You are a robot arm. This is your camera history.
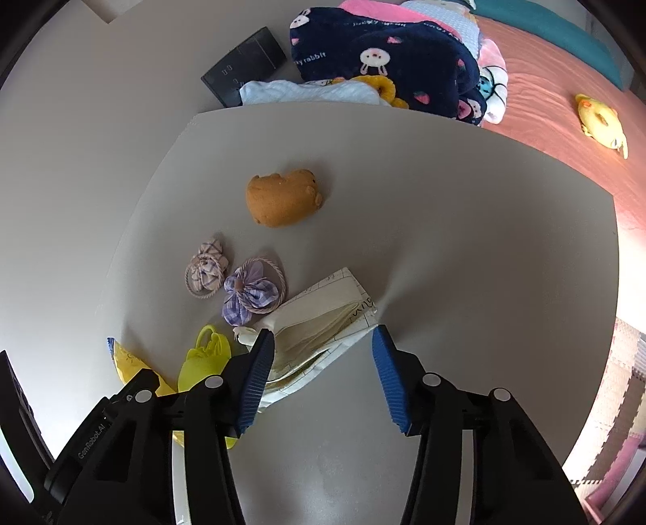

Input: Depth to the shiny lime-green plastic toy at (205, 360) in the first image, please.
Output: Approximately 12.2 cm.
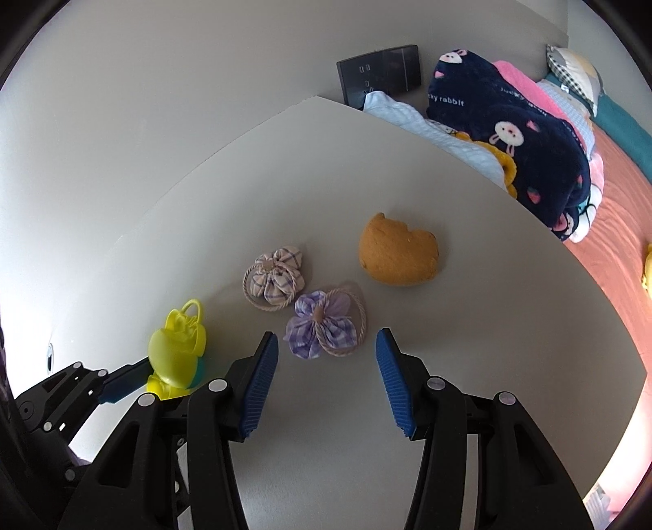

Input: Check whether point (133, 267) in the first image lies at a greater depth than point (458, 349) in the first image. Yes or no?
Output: Yes.
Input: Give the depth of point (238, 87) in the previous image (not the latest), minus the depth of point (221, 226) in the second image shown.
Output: 10.6 cm.
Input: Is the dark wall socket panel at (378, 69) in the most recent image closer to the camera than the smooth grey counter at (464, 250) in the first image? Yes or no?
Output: No.
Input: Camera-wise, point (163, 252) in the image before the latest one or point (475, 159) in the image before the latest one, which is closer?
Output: Point (475, 159) in the image before the latest one.
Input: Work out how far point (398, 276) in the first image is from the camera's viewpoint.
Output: Approximately 12.9 cm.
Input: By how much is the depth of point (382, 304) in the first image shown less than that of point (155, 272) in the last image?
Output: 6.2 cm.
